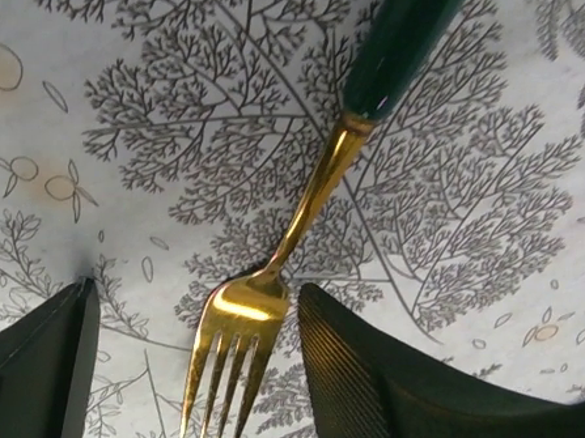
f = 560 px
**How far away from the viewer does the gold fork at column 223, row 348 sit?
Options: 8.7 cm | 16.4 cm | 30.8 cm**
16.4 cm

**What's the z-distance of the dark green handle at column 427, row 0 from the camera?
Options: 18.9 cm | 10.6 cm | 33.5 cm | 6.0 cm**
10.6 cm

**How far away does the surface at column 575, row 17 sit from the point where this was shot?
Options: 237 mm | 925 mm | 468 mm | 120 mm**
120 mm

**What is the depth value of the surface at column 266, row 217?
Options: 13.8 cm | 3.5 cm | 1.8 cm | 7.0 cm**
13.8 cm

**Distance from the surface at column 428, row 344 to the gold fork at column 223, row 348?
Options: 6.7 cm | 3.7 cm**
6.7 cm

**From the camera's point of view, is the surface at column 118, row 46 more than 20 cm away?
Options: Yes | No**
No

